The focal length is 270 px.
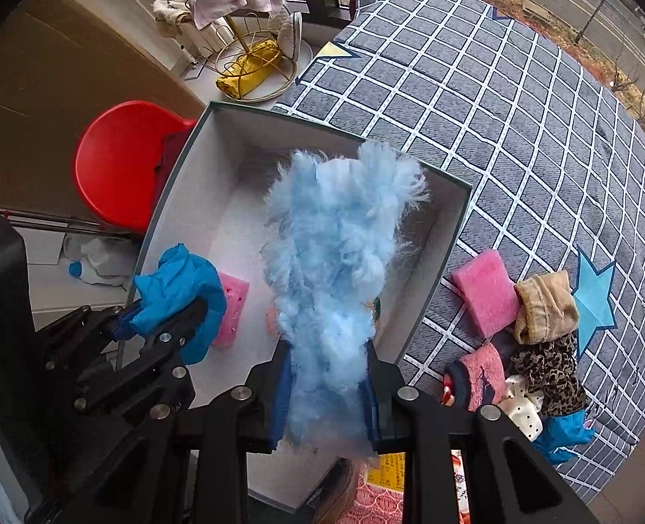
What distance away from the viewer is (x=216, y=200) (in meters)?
0.25

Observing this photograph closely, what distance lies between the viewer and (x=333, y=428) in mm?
96

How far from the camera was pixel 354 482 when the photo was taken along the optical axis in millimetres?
121

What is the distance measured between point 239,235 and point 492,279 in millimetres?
248

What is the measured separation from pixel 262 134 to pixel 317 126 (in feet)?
0.24

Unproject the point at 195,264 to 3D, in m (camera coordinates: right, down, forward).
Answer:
(-0.082, 0.001, 0.162)

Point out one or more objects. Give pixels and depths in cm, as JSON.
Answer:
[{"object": "fluffy light-blue toy", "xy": [337, 252], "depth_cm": 10.2}, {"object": "leopard-print cloth", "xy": [549, 372], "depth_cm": 17.3}, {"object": "pink sponge", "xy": [233, 307], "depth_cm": 25.4}, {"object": "tan cloth", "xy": [544, 305], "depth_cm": 17.7}, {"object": "grey checked blanket", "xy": [522, 124], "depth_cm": 22.2}, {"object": "pink sock", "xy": [480, 376], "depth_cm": 18.7}]

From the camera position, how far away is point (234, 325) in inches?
10.18

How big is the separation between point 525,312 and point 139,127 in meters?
0.78

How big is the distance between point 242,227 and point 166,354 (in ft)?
0.57

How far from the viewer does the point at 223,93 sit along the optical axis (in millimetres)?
921

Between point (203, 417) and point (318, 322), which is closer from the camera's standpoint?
point (203, 417)

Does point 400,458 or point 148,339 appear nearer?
point 148,339

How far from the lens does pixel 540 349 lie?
0.19 m

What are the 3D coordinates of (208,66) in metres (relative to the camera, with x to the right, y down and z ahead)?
(-0.540, -0.925, 0.954)

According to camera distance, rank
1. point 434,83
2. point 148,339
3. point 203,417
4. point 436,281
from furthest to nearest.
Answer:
point 434,83
point 436,281
point 148,339
point 203,417

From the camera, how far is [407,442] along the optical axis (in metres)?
0.06

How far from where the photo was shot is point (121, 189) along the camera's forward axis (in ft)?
1.59
